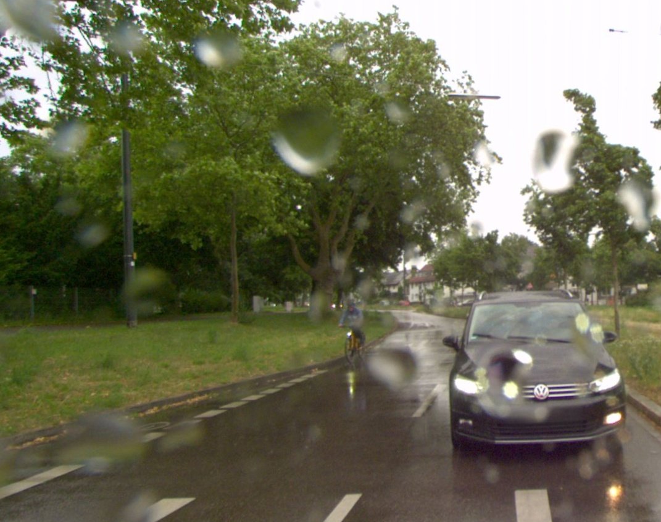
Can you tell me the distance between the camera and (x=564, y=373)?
4721 millimetres

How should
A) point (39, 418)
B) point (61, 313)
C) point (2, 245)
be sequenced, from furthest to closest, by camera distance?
point (61, 313)
point (2, 245)
point (39, 418)

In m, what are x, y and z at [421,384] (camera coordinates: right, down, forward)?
(1.83, 2.42, 11.01)

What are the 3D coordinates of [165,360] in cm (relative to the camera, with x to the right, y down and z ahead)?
(-335, 228, 1437)

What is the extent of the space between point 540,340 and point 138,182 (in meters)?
19.4

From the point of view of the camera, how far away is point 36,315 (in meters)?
26.3

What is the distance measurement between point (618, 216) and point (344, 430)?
343 inches

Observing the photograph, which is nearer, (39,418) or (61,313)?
(39,418)

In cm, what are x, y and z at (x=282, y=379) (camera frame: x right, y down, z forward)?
(-84, 259, 1304)

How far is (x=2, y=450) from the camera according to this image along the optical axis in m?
7.99

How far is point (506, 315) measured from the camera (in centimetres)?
639

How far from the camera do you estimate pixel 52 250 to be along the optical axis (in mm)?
26721

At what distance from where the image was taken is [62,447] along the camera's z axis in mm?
8378

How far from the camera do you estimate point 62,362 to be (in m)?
13.4

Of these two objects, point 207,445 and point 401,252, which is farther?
point 401,252

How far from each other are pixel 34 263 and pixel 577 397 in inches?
1012

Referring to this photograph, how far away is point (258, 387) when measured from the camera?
1229 centimetres

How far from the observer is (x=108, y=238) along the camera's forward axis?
1147 inches

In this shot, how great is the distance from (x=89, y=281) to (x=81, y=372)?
18.3 metres

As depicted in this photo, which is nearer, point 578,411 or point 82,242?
point 578,411

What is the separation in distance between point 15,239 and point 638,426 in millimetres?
25516

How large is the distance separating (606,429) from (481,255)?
36.3m

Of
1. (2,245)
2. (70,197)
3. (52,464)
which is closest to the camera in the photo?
(52,464)
